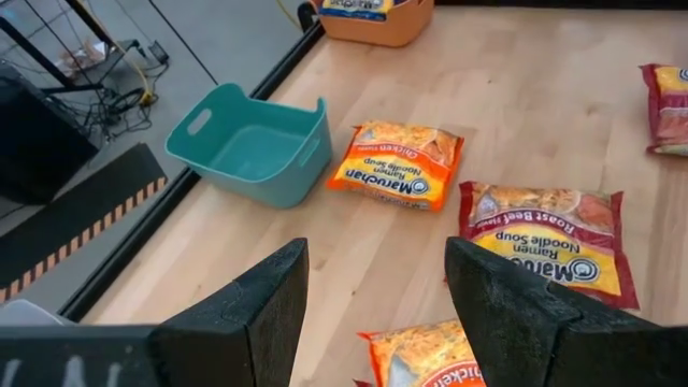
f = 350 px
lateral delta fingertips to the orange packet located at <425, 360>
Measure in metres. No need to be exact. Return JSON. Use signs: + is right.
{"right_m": 0.05}
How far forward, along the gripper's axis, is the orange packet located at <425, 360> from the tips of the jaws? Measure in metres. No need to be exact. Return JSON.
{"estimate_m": 0.12}
